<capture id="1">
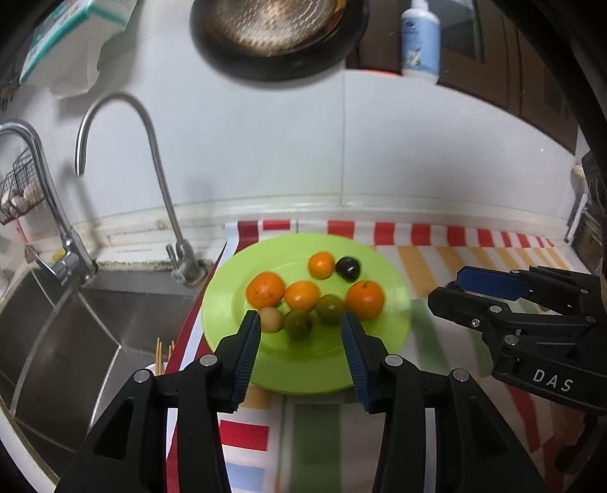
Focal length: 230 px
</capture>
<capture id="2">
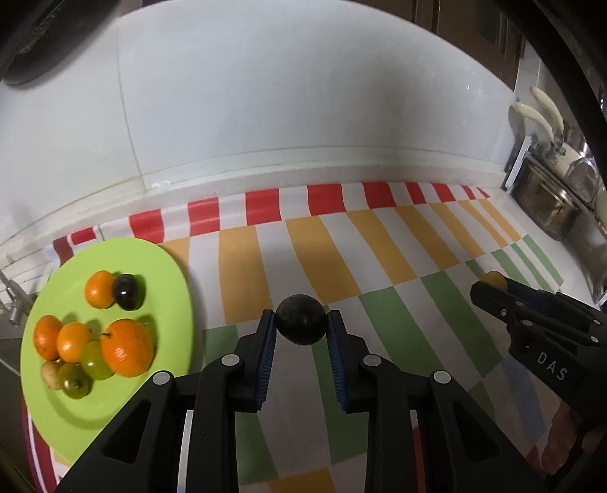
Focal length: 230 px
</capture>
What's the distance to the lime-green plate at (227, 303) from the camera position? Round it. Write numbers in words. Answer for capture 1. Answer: Twenty-four centimetres
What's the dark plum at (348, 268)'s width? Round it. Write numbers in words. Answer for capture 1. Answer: Three centimetres
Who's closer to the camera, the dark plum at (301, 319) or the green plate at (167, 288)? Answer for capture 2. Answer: The dark plum
